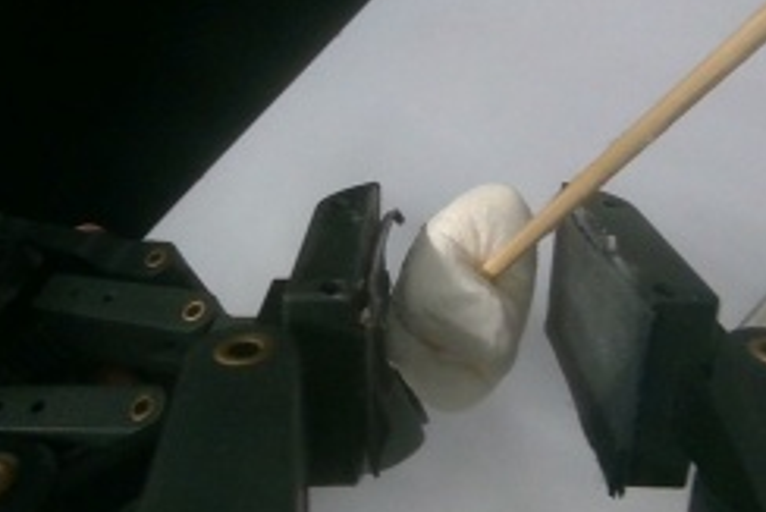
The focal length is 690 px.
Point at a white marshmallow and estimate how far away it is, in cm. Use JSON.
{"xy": [450, 318], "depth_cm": 8.5}
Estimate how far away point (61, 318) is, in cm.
14.4
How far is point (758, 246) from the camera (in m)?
0.207
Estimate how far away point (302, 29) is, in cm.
52.8
